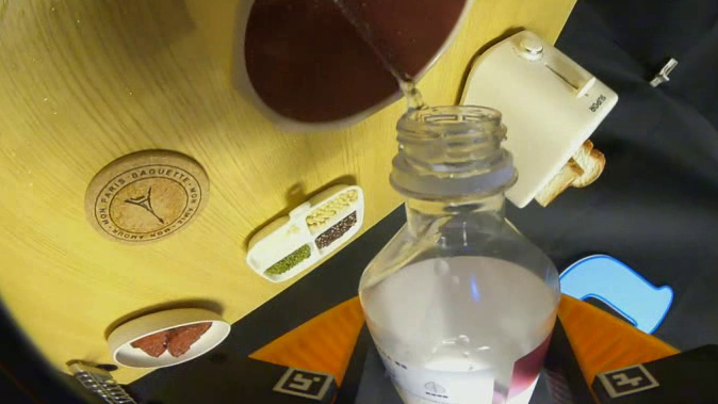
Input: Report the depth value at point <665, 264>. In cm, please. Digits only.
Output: 54.1
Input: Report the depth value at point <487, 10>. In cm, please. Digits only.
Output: 29.1
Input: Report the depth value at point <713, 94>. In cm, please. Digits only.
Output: 49.8
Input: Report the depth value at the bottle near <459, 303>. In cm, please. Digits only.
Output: 9.0
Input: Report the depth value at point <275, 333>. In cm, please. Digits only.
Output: 59.3
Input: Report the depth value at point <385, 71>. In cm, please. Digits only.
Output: 11.3
